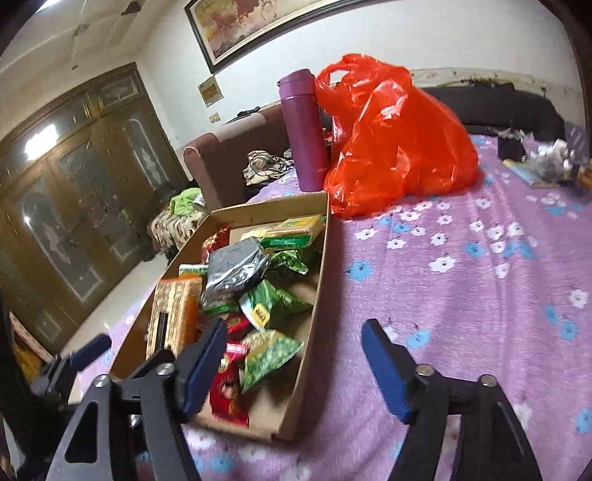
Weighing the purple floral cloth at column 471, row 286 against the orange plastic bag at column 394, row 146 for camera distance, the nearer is the purple floral cloth.
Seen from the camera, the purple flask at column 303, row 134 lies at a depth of 15.3 inches.
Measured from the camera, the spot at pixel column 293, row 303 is 8.0 inches away.
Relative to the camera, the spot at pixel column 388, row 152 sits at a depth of 11.1 inches.
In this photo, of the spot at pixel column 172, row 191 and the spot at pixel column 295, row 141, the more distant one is the spot at pixel column 172, row 191.
